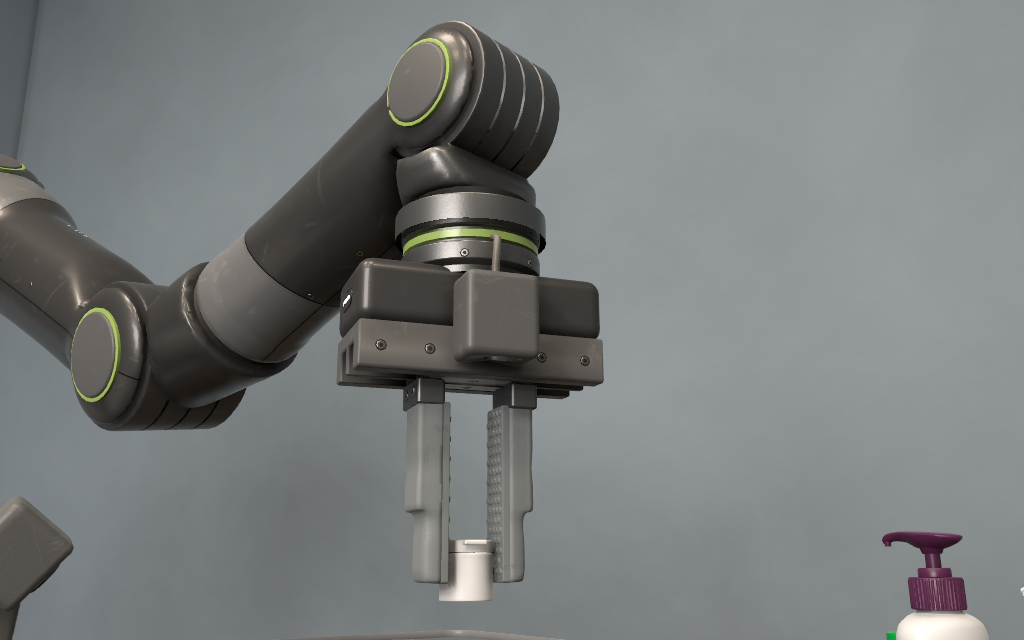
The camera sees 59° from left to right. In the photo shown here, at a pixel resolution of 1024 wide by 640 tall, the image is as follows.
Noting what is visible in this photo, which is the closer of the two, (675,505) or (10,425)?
(675,505)

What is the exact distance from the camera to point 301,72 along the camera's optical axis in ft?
5.745

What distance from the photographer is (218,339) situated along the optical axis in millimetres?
513

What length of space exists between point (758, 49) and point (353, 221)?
3.386 feet

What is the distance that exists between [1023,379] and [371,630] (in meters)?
0.971

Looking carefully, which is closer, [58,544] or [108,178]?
[58,544]

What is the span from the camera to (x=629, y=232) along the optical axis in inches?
53.14

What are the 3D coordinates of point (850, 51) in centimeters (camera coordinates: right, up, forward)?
(46.7, 37.0, 125.6)

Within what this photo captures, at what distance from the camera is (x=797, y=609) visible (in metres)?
1.126

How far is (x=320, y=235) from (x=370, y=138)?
5.9cm

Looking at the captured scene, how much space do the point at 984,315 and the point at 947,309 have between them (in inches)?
1.63

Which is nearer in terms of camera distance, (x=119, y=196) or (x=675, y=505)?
(x=675, y=505)

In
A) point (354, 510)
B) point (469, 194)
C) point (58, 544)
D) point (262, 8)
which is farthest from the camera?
point (262, 8)

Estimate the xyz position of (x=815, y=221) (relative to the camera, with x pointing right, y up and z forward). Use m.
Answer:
(0.408, 0.133, 1.225)

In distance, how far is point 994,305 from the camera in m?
1.101

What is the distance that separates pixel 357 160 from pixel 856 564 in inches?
35.87

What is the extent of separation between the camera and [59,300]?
1.993 feet

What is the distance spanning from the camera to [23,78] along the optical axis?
217.1cm

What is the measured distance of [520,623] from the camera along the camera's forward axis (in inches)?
50.79

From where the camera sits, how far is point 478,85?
39.9 cm

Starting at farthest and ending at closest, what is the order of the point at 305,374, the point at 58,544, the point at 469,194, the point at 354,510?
1. the point at 305,374
2. the point at 354,510
3. the point at 469,194
4. the point at 58,544

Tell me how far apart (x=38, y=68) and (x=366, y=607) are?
1.577m

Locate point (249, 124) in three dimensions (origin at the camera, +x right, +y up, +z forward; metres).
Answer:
(-0.515, 0.383, 1.786)
